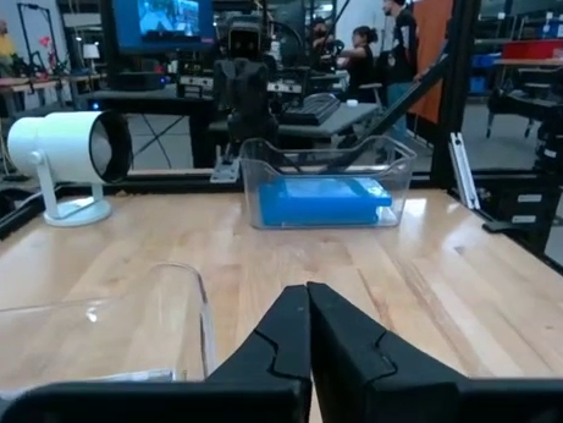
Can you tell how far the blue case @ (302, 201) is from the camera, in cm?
60.1 centimeters

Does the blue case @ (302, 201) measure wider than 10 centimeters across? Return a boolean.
False

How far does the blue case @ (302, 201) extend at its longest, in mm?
204 millimeters

